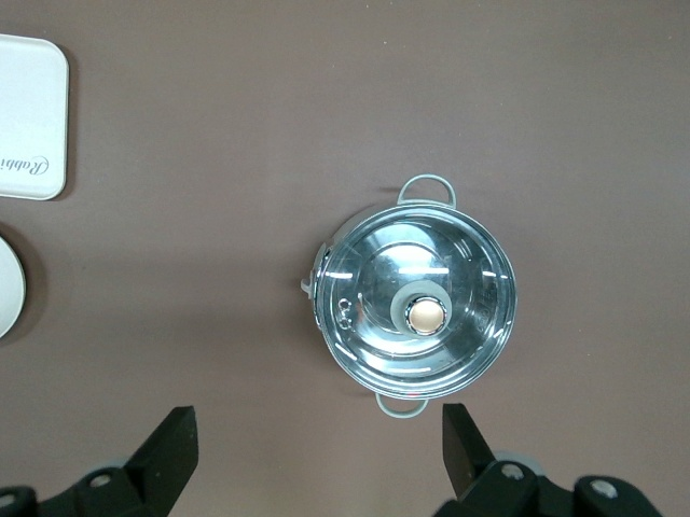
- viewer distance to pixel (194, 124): 23.6in.
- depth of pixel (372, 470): 26.3in.
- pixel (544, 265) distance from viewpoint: 25.1in.
